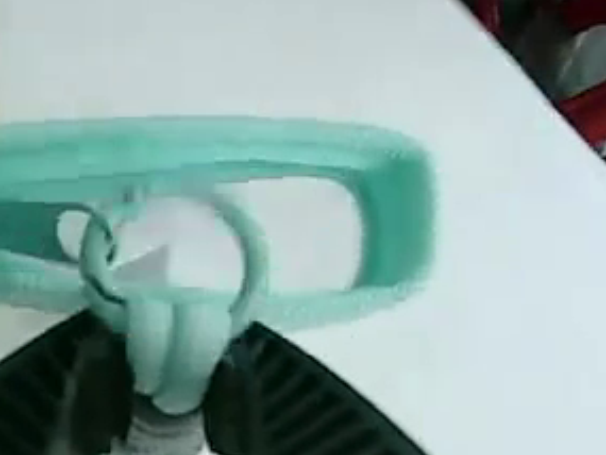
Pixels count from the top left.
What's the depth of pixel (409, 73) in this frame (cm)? Roughly 46.2 cm.
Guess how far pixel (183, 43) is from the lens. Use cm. The depth is 39.9 cm.
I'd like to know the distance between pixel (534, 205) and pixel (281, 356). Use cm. Roughly 37.4 cm in a straight line.
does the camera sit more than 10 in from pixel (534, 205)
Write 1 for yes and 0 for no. 1
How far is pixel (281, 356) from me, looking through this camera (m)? I'd estimate 0.131 m.
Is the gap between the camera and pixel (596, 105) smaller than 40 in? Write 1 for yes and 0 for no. 0
